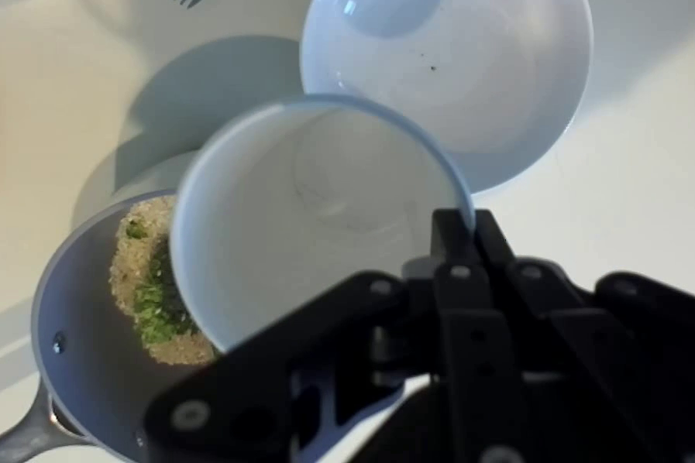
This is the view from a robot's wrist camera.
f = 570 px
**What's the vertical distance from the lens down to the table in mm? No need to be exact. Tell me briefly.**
The camera is at 404 mm.

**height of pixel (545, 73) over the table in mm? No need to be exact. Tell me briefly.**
Its height is 26 mm.

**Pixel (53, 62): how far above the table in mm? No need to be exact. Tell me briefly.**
It's 0 mm up.

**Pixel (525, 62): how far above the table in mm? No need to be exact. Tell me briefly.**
Its height is 17 mm.

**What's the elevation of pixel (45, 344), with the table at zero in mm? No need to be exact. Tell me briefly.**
Its height is 135 mm.

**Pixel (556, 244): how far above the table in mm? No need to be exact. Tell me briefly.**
Its height is 0 mm.

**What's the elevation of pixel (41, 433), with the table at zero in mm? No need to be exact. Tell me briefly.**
It's 129 mm up.

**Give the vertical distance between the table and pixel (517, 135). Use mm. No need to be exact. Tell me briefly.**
It's 26 mm up.

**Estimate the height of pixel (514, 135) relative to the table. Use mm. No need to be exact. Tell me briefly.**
Its height is 25 mm.

